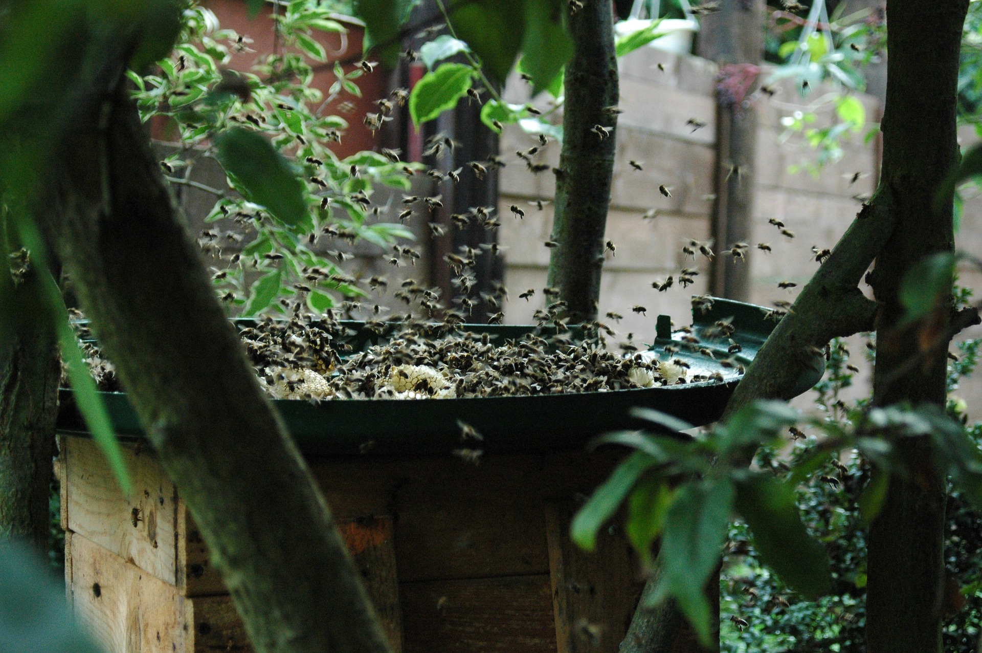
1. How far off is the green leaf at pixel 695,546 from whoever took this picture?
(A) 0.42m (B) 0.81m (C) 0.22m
B
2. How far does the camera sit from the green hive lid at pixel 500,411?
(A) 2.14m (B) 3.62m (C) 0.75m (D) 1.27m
D
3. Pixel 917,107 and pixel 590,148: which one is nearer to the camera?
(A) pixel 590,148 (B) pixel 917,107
B
